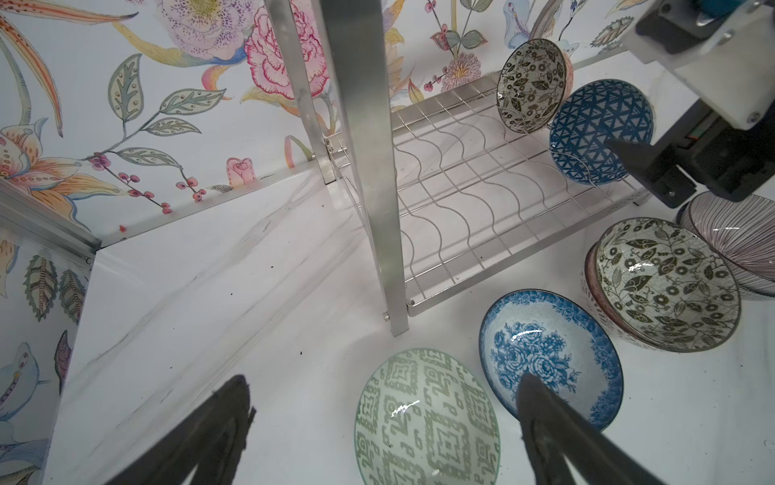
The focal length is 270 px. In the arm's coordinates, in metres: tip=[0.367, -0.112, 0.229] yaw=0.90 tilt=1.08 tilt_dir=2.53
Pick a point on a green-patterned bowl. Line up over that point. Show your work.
Green-patterned bowl: at (428, 419)
Spot straight below the gripper: (404, 424)
Gap right in the picture: about 0.024 m
Gap up in the picture: about 0.004 m
Picture right, in the arm's axes = (cos(yaw), sin(yaw)) = (cos(0.90), sin(0.90)) = (0.622, 0.783)
Picture up, in the arm's axes = (-sin(yaw), cos(yaw)) = (-0.783, 0.622)
Move = gap right * picture right + gap up * picture up = 0.024 * (0.622, 0.783) + 0.004 * (-0.783, 0.622) = (0.012, 0.021) m
New position = tip + move = (0.367, -0.112) + (0.012, 0.021) = (0.379, -0.091) m
Length of the move = sqrt(0.012^2 + 0.021^2) = 0.024 m
Lined up to begin with (within 0.02 m)? 0.024 >= 0.02, so no
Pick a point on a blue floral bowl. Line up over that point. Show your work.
Blue floral bowl: at (545, 348)
Spot straight below the gripper: (404, 424)
Gap right in the picture: about 0.154 m
Gap up in the picture: about 0.062 m
Picture right, in the arm's axes = (cos(yaw), sin(yaw)) = (cos(0.90), sin(0.90)) = (0.622, 0.783)
Picture up, in the arm's axes = (-sin(yaw), cos(yaw)) = (-0.783, 0.622)
Move = gap right * picture right + gap up * picture up = 0.154 * (0.622, 0.783) + 0.062 * (-0.783, 0.622) = (0.047, 0.159) m
New position = tip + move = (0.367, -0.112) + (0.047, 0.159) = (0.414, 0.047) m
Length of the move = sqrt(0.047^2 + 0.159^2) = 0.166 m
Lined up to begin with (within 0.02 m)? 0.166 >= 0.02, so no
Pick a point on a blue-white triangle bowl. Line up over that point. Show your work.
Blue-white triangle bowl: at (595, 125)
Spot straight below the gripper: (404, 424)
Gap right in the picture: about 0.263 m
Gap up in the picture: about 0.293 m
Picture right, in the arm's axes = (cos(yaw), sin(yaw)) = (cos(0.90), sin(0.90)) = (0.622, 0.783)
Picture up, in the arm's axes = (-sin(yaw), cos(yaw)) = (-0.783, 0.622)
Move = gap right * picture right + gap up * picture up = 0.263 * (0.622, 0.783) + 0.293 * (-0.783, 0.622) = (-0.066, 0.388) m
New position = tip + move = (0.367, -0.112) + (-0.066, 0.388) = (0.301, 0.276) m
Length of the move = sqrt((-0.066)^2 + 0.388^2) = 0.394 m
Lined up to begin with (within 0.02 m)? 0.394 >= 0.02, so no
